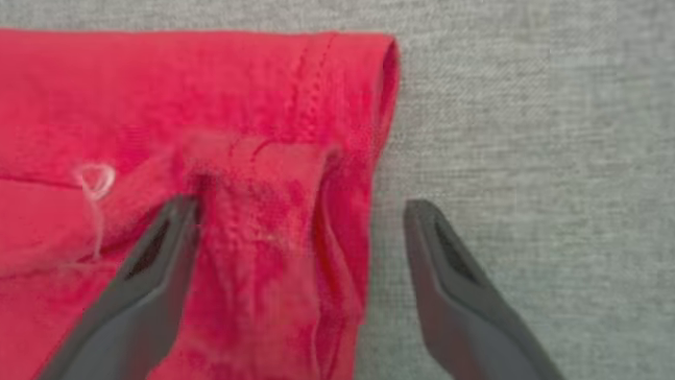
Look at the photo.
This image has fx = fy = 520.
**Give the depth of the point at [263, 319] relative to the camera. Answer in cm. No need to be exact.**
~11 cm

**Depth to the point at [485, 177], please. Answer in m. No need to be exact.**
~0.11 m

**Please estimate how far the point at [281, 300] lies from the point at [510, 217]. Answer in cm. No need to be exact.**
~5 cm

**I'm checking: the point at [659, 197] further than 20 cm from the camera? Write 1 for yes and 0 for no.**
0

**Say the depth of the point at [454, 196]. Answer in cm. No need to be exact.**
~12 cm

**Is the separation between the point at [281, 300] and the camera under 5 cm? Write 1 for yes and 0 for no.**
0

